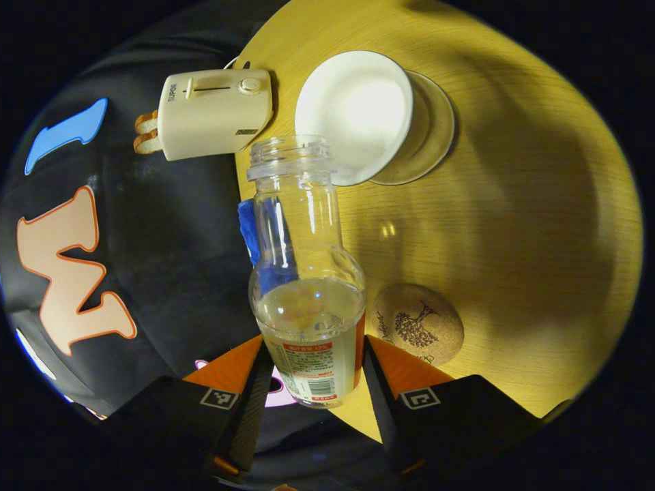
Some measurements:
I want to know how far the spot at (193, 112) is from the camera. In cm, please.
It's about 17.8 cm away.
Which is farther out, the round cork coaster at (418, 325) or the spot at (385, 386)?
The round cork coaster at (418, 325) is farther.
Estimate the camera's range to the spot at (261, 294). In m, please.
About 0.093 m from the camera.
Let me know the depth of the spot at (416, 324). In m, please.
Close to 0.152 m.
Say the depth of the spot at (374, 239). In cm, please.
Looks like 18.6 cm.
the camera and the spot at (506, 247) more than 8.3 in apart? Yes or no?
no
